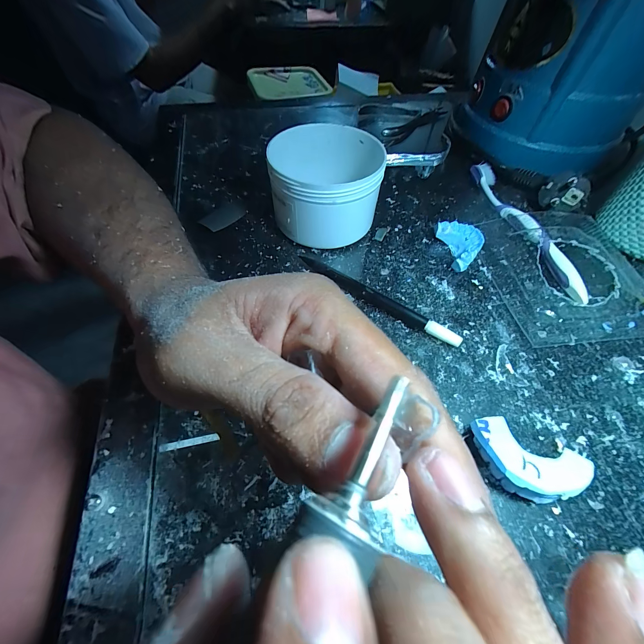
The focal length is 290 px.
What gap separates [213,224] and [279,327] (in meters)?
0.20

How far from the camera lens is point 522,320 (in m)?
0.22

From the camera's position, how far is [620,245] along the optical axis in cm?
25.7

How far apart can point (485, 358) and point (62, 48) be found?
3.806ft

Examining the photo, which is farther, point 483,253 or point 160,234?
point 483,253

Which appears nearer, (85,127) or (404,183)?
(85,127)

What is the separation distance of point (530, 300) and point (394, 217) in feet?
0.45

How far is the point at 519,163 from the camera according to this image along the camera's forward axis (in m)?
0.31

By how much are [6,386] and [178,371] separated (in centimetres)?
19.0

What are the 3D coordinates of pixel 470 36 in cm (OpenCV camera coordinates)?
(33.2, -63.9, 64.8)

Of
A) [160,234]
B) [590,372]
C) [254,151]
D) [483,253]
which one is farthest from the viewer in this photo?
[254,151]

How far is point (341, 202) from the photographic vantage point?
213 millimetres

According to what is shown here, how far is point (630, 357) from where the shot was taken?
0.20m

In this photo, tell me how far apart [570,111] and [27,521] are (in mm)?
526

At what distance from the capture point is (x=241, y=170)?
1.014ft

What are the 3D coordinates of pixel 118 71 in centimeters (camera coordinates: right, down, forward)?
(-48.0, -59.1, 68.5)

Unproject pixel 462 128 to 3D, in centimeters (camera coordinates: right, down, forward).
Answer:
(16.7, -23.1, 34.6)

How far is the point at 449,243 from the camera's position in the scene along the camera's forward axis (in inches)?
10.10

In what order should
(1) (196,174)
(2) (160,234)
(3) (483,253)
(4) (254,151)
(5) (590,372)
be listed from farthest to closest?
(4) (254,151), (1) (196,174), (3) (483,253), (5) (590,372), (2) (160,234)

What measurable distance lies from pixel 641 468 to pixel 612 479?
0.02 meters

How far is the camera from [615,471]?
16.4 centimetres

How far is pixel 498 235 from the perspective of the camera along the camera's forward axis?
260 mm

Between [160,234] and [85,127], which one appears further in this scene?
[85,127]
